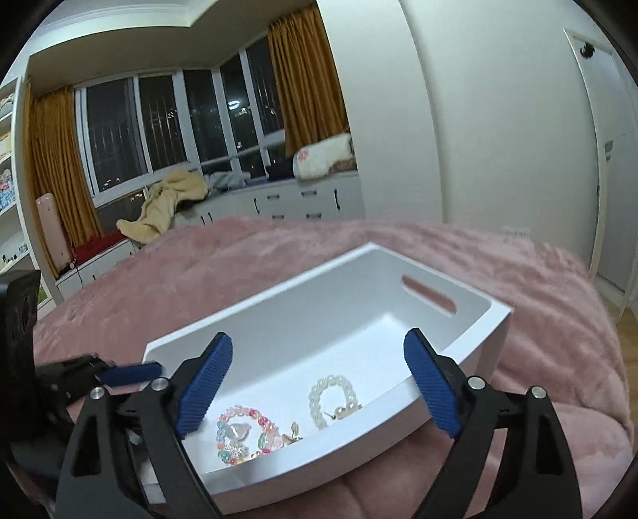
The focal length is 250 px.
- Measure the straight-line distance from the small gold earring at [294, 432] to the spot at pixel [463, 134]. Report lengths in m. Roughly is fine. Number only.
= 1.1
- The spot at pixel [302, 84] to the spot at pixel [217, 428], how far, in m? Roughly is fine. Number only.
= 2.3
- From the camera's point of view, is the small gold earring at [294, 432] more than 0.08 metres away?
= yes
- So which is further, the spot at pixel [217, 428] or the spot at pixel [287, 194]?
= spot at pixel [287, 194]
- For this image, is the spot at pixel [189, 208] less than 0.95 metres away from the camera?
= no
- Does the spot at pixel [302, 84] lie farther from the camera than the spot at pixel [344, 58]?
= yes
